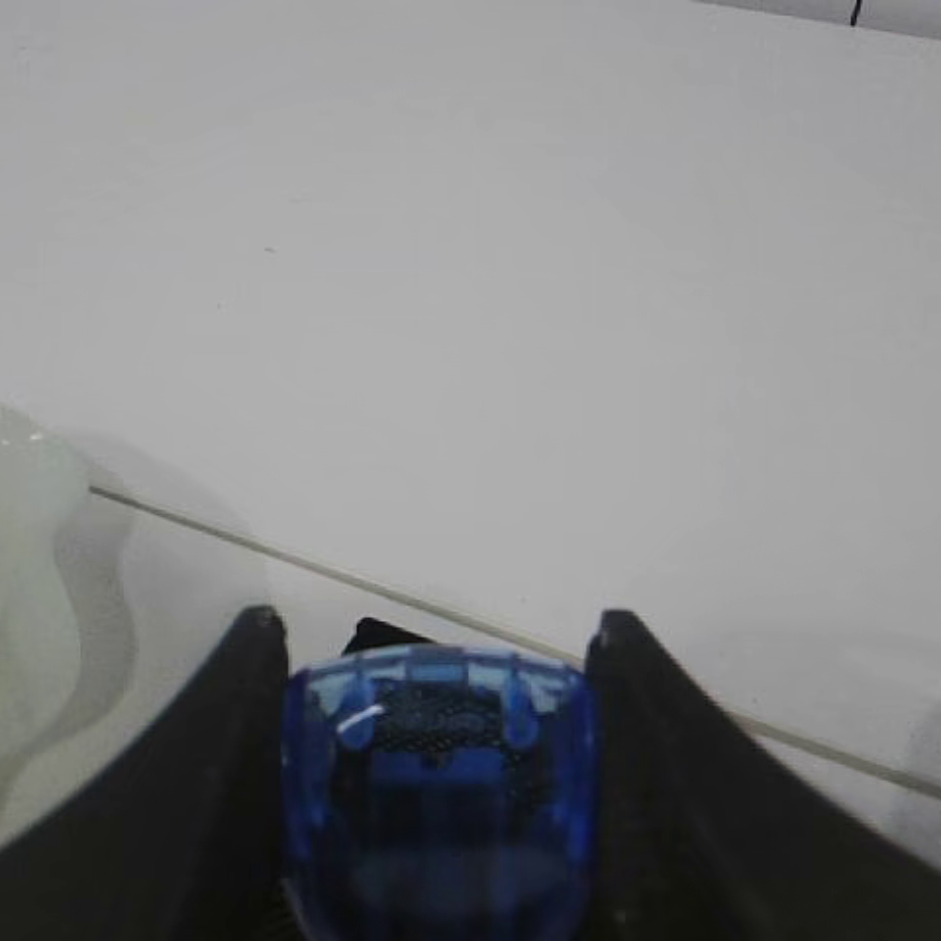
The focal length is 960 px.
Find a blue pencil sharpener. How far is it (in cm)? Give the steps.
Position in the image: (444, 763)
Endpoints: (285, 792), (594, 792)
Size in the image = 594 − 285 = 309 px
Real size ≈ 3.2 cm
Distance = focal length × real size ÷ size in the image = 960 × 3.2 ÷ 309 = 9.9 cm
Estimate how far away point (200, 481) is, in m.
0.355
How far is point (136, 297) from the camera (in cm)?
43.7
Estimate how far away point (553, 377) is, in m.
0.396
